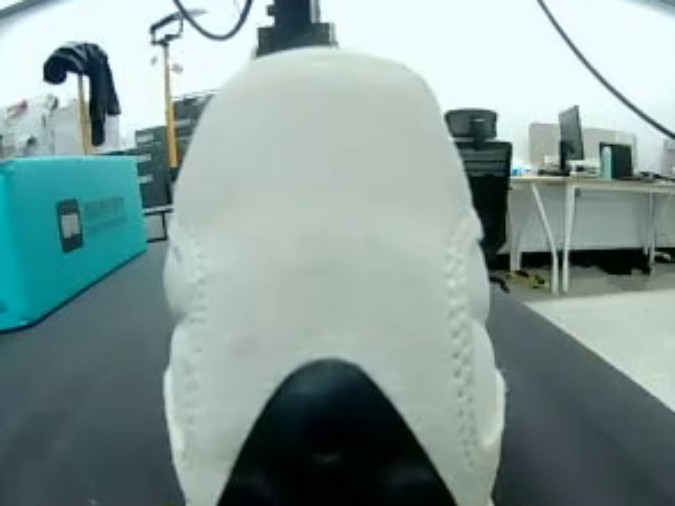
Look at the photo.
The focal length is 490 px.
Relative to the camera, pixel (97, 351) sits at a depth of 0.30m.
In this image, the depth of pixel (129, 83) is roughly 2.99m.
Along the camera's viewing axis, pixel (161, 12) is 2.92m out.
Pixel (316, 410) is at a depth of 0.07m.
